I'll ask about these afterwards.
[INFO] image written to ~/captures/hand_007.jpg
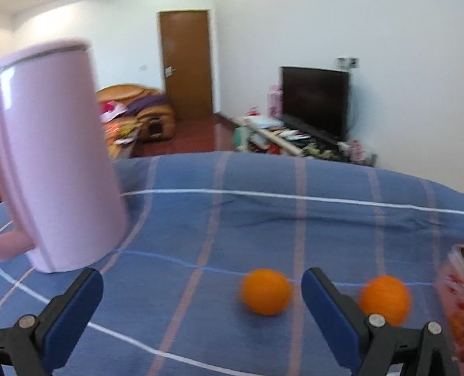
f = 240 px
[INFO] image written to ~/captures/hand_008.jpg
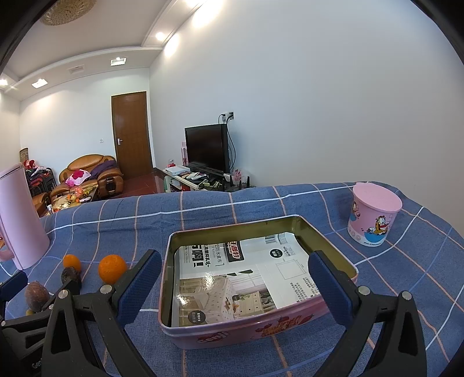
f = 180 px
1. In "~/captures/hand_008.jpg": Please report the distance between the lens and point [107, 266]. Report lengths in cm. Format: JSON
{"estimate_cm": 18.4}
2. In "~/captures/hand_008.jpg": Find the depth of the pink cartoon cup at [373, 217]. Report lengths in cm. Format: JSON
{"estimate_cm": 22.0}
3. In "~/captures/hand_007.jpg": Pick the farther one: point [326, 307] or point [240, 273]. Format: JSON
{"estimate": "point [240, 273]"}
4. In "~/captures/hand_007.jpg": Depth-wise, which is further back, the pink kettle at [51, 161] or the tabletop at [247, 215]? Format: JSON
{"estimate": "tabletop"}
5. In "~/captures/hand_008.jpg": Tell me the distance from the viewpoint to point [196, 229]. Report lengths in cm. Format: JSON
{"estimate_cm": 24.8}
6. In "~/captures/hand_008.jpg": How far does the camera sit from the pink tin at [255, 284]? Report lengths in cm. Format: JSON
{"estimate_cm": 20.5}
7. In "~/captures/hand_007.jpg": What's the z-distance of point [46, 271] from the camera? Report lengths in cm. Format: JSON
{"estimate_cm": 18.2}
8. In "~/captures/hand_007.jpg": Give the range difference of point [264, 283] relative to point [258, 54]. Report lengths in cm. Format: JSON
{"estimate_cm": -231.2}
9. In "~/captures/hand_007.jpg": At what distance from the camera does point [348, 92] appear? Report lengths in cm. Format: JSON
{"estimate_cm": 126.8}
